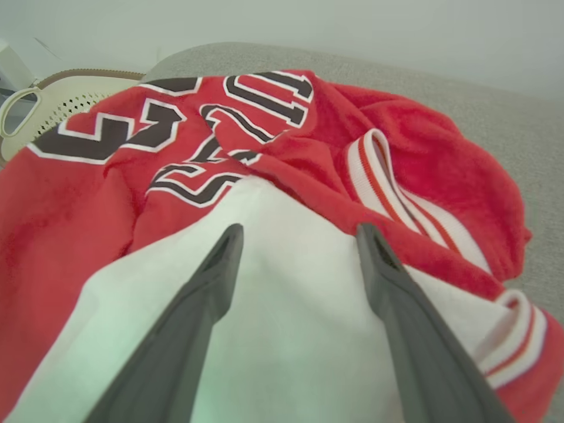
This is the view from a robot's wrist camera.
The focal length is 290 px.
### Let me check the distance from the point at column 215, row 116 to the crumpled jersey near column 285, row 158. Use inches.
approx. 2.0 inches

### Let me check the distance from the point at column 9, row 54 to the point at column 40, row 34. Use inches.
approx. 4.7 inches

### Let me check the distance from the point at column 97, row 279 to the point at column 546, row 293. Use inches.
approx. 7.9 inches

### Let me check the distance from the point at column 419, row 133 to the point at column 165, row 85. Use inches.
approx. 5.6 inches

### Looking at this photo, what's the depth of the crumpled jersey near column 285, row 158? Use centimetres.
approx. 12.8 centimetres

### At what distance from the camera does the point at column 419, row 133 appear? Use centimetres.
approx. 13.2 centimetres

